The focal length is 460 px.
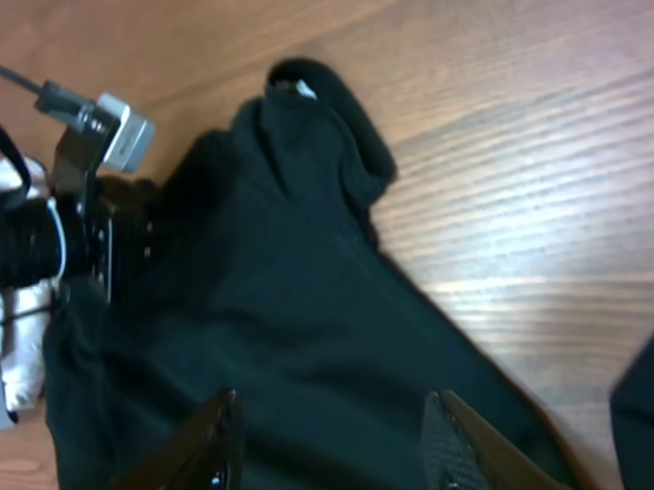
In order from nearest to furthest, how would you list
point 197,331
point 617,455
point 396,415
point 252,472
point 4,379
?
point 617,455 → point 396,415 → point 252,472 → point 197,331 → point 4,379

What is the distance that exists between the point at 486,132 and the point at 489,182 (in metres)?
0.036

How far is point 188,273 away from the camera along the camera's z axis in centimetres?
42.4

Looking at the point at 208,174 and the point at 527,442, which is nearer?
the point at 527,442

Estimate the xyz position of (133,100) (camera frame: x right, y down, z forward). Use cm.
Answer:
(-20.2, -15.1, 47.9)

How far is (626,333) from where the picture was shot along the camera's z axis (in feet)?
0.916

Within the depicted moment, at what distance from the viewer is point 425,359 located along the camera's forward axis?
33.3 cm

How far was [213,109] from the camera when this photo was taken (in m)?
0.430

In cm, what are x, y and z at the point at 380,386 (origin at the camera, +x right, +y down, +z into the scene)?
(4.1, 10.7, 34.6)

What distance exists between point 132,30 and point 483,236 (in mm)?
418

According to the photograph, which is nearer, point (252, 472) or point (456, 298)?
point (456, 298)

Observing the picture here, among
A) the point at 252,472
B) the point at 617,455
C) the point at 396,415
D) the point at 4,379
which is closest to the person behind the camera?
the point at 617,455

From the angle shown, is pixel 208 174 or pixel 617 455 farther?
pixel 208 174

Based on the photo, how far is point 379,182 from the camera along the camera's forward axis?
33.4 centimetres

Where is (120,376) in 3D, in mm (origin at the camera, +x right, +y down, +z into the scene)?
(-205, 131, 456)

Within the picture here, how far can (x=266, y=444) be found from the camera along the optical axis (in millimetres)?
386

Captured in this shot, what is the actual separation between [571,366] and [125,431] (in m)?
0.402

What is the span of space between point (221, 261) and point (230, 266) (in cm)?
1.1

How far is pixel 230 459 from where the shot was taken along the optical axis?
8.9 centimetres

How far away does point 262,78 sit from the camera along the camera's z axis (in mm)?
406

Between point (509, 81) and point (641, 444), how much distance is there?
9.65 inches

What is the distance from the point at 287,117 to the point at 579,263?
0.775 feet

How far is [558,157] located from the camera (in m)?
0.299
